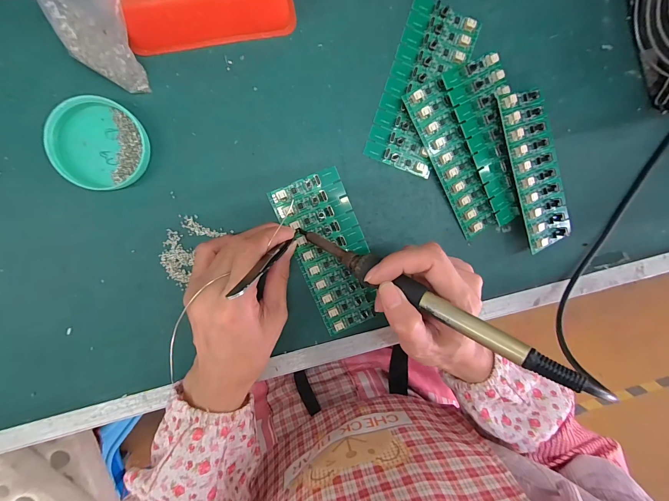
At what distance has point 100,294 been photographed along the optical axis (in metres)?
0.253

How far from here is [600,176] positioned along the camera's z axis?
0.296m

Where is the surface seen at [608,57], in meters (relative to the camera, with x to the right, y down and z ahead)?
(0.252, -0.178, 0.282)

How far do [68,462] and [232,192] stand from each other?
1.781 feet

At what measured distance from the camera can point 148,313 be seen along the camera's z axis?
259 millimetres

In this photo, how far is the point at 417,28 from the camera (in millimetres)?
260

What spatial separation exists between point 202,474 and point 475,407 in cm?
21.8

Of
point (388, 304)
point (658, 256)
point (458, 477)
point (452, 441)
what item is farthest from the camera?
point (658, 256)

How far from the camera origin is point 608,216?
0.298 m

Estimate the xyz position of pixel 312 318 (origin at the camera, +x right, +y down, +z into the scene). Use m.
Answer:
(-0.020, 0.062, 0.279)

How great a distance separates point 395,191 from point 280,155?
105 millimetres

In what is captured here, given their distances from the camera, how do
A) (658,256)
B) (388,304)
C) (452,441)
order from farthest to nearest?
(658,256) > (452,441) > (388,304)

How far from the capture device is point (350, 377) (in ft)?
1.299

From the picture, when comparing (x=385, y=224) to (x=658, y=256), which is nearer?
(x=385, y=224)

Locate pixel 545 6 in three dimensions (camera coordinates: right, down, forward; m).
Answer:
(0.186, -0.215, 0.270)

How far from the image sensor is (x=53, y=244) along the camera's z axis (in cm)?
24.5

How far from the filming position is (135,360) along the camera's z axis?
263 mm

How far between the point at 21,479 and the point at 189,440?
0.438 metres

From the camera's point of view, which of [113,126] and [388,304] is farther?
[113,126]

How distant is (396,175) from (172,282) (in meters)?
0.215

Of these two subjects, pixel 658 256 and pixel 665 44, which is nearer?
pixel 665 44

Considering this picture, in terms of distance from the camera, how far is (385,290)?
0.664ft

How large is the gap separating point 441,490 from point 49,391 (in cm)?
32.0
